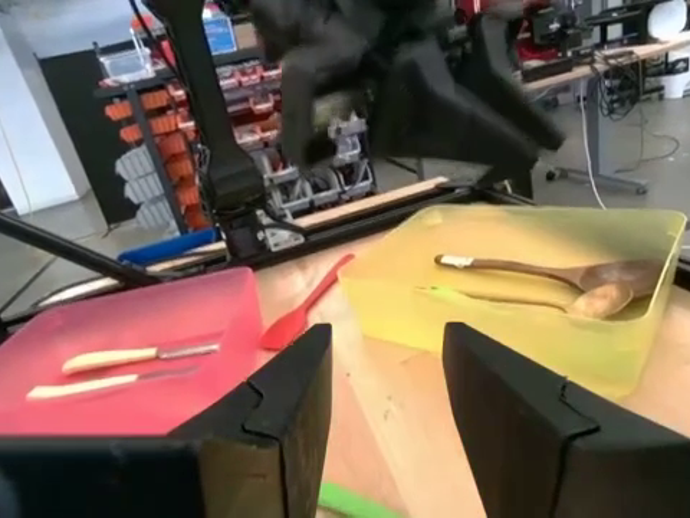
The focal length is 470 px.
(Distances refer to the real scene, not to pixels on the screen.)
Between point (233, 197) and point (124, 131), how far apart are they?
7.344 feet

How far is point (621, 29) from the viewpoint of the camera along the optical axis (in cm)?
373.1

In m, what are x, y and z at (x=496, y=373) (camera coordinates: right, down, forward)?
(0.025, 0.019, 0.078)

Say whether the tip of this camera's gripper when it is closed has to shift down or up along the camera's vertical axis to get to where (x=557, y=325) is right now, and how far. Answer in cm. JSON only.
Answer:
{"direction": "down", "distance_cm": 2.7}

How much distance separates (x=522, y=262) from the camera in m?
0.488

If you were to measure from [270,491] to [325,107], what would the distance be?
0.179m

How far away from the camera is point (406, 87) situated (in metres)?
0.220

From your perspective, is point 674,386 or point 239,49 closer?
point 674,386

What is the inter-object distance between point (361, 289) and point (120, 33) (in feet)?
15.753

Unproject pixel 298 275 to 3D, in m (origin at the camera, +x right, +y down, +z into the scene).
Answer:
(-0.062, 0.022, 0.620)

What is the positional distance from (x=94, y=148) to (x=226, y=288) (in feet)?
11.897

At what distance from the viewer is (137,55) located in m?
2.507

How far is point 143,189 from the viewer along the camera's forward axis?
263.2cm

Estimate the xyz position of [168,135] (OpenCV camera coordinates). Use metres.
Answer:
(-0.948, -0.661, 2.496)

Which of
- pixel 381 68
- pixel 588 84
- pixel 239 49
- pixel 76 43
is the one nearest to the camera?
pixel 381 68

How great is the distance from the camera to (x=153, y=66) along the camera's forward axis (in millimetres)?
2407

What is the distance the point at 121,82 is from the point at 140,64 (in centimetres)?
17.5

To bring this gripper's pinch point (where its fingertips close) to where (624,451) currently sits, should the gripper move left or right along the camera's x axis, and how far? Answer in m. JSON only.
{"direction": "right", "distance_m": 0.019}

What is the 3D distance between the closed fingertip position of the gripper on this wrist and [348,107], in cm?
14.3

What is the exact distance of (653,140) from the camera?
11.715 ft

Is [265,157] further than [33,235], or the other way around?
[265,157]

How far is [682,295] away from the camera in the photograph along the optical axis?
0.399 meters

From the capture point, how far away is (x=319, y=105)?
0.666 feet

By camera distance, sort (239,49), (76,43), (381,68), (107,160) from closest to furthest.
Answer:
1. (381,68)
2. (239,49)
3. (107,160)
4. (76,43)

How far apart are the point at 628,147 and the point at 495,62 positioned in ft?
12.668

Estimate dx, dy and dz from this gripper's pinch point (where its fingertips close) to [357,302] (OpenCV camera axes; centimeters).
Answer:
(0.1, 2.0, 30.6)

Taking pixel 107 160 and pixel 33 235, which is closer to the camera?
pixel 33 235
